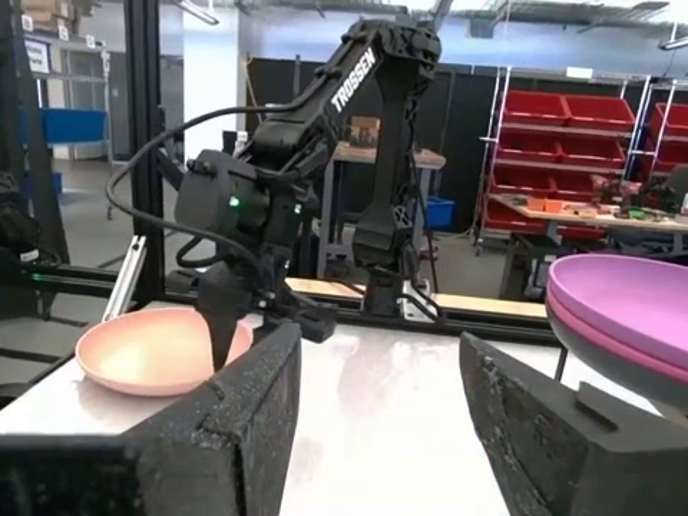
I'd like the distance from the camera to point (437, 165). 2.7 m.
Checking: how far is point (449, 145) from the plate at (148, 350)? 3.6 m.
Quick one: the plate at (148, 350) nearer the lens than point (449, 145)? Yep.
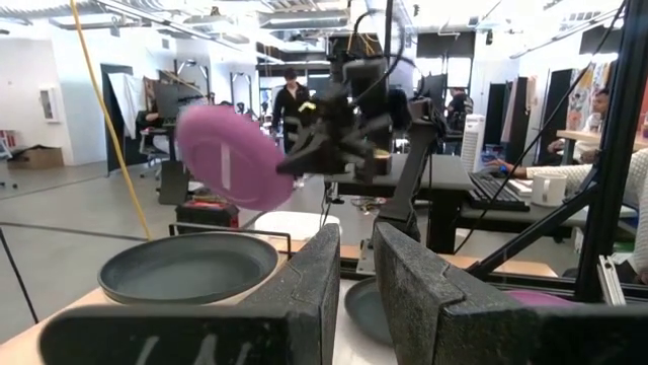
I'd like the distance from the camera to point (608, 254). 0.6 m.
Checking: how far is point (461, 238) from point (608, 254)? 0.4 m.
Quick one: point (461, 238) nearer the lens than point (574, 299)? Nope.
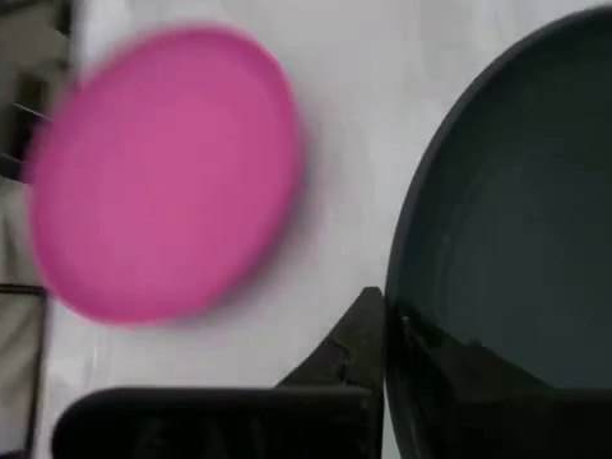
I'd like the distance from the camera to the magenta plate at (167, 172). 0.3 m.
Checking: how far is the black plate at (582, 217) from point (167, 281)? 0.2 m.
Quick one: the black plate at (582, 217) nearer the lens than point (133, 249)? Yep.
